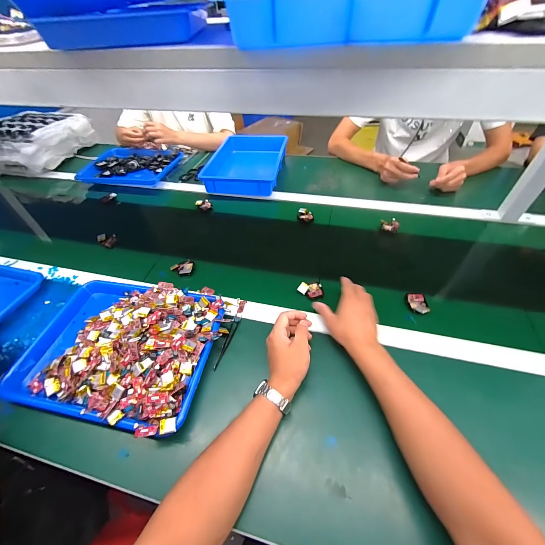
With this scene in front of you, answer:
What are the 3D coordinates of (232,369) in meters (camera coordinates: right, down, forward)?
(-0.071, 0.173, 0.460)

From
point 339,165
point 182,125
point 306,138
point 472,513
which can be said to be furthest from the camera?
point 306,138

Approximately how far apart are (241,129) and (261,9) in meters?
2.325

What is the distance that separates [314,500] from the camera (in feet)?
1.117

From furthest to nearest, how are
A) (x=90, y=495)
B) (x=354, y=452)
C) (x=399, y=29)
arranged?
(x=90, y=495) > (x=354, y=452) > (x=399, y=29)

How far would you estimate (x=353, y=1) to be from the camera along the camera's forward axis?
0.650 feet

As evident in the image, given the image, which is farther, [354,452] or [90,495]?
[90,495]

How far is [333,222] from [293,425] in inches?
20.20

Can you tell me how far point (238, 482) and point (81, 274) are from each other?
58.4 centimetres

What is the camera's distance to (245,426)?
0.354m

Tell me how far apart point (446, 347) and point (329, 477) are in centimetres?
32.4

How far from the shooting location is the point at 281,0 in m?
0.201

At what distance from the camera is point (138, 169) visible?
92.4 centimetres

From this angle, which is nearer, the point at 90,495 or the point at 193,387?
the point at 193,387

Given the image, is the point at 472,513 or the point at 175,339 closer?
the point at 472,513

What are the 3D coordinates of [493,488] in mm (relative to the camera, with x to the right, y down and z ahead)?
(232, 227, 272)

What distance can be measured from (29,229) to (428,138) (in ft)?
5.543

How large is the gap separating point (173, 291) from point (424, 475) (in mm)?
488

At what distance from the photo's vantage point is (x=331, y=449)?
1.233 feet

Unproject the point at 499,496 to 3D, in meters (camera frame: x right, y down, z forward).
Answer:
(0.233, 0.231, 0.267)

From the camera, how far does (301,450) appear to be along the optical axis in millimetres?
380

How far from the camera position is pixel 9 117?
100.1cm

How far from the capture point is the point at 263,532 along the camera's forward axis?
316 mm
